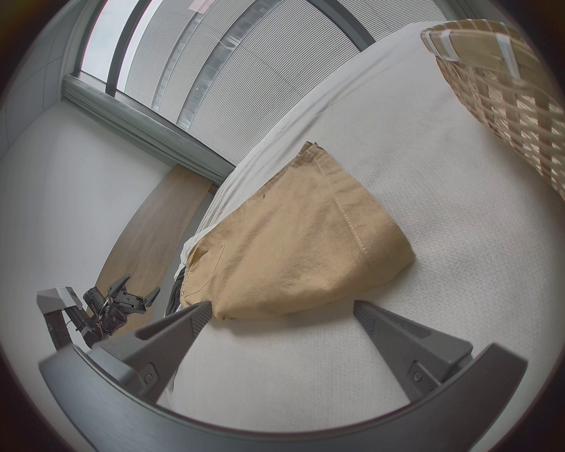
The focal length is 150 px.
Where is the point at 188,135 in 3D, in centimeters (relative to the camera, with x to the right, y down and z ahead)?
(-82.5, -81.2, 110.2)

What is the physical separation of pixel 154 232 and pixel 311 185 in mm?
1150

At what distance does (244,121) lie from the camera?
0.999 m

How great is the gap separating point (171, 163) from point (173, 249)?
0.824m

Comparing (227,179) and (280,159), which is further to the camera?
(227,179)

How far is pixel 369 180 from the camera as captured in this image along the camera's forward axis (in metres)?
0.123

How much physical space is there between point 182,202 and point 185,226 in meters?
0.205

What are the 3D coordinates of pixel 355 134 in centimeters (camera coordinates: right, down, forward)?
(9.8, -12.3, 17.2)

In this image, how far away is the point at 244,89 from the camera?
82.7cm

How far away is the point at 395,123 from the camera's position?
124mm

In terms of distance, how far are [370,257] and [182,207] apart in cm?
131.1

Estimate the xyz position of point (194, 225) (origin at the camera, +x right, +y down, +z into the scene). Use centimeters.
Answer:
(-69.8, -1.2, 112.5)

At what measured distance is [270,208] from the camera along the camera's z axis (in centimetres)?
20.9

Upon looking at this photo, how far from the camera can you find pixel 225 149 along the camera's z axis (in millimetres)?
1188

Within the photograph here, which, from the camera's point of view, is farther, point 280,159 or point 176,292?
point 176,292

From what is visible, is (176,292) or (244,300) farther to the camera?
(176,292)

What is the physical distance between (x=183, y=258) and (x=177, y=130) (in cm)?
115.0

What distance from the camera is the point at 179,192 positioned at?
110.0 cm

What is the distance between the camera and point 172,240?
0.930m

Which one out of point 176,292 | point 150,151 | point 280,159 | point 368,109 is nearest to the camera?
point 368,109

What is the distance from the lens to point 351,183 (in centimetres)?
11.7

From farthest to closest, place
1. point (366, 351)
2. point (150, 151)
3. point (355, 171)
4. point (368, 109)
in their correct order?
1. point (150, 151)
2. point (368, 109)
3. point (355, 171)
4. point (366, 351)

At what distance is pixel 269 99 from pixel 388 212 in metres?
1.181
